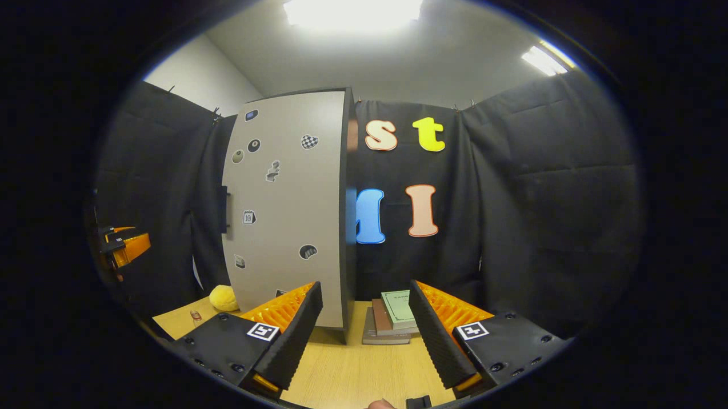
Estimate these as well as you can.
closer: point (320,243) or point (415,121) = point (320,243)
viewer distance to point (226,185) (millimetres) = 468
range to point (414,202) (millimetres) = 1133
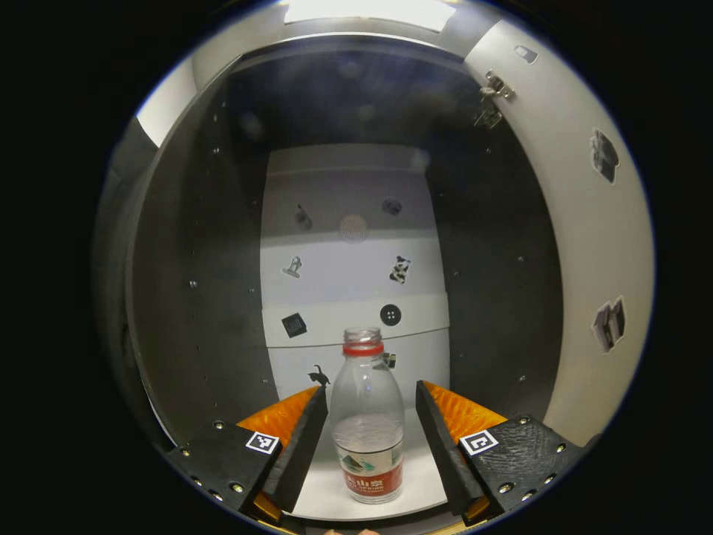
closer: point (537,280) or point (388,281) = point (537,280)
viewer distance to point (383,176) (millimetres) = 479
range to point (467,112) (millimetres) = 233
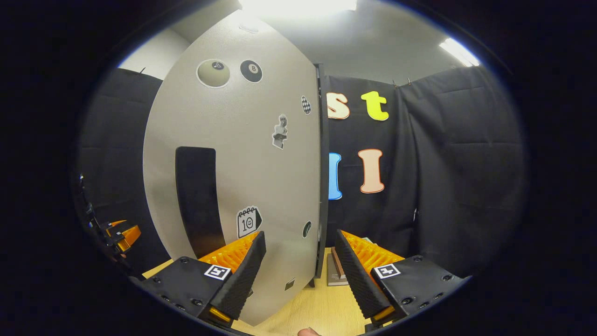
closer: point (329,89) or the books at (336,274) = books at (336,274)
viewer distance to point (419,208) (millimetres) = 223
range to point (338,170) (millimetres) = 263
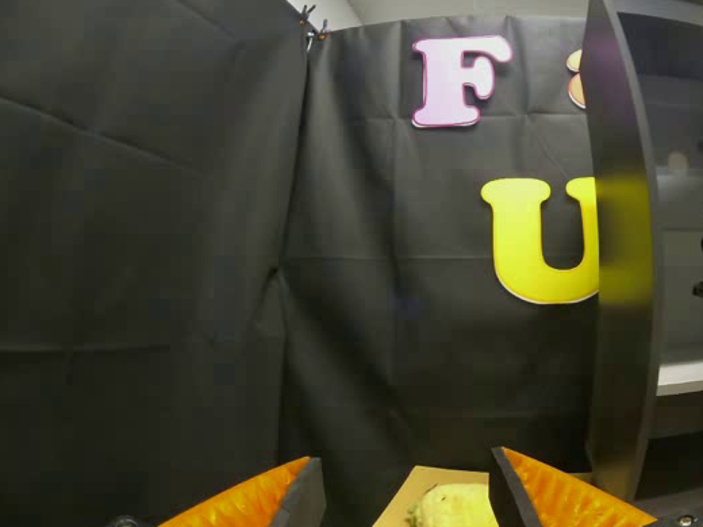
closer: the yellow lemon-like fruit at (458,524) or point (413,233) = yellow lemon-like fruit at (458,524)
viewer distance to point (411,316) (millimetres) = 981
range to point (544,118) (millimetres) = 921
